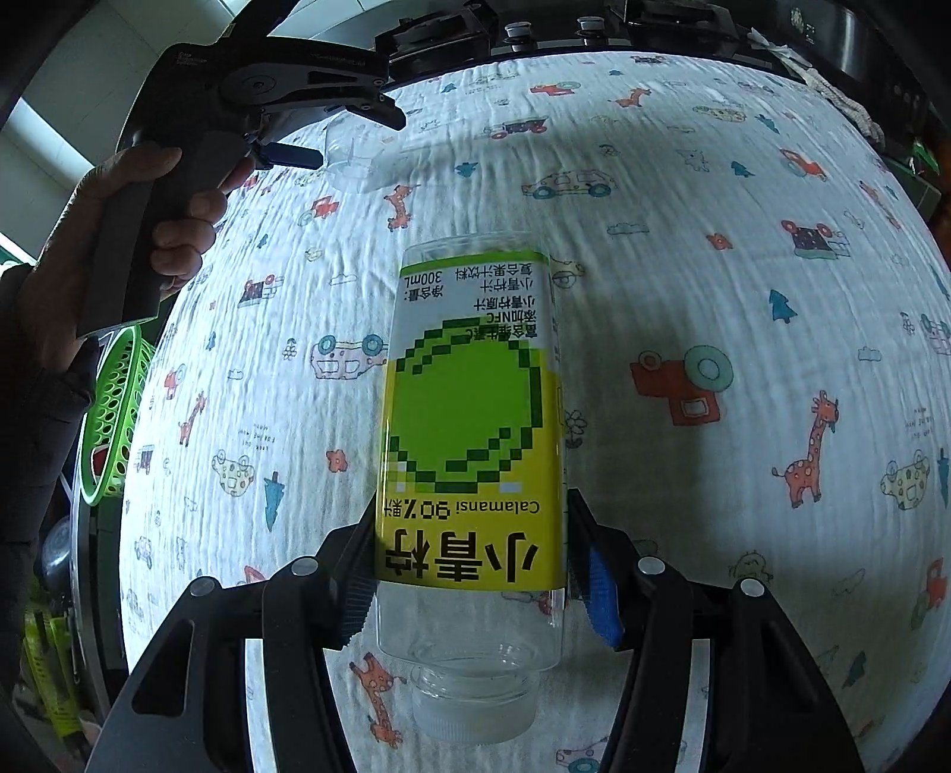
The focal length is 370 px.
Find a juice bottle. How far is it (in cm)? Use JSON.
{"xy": [470, 492], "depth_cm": 8.8}
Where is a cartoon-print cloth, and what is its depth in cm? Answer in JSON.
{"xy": [750, 285], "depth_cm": 13.0}
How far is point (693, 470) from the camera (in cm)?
11.9
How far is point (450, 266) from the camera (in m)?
0.109
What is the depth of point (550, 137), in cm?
20.0
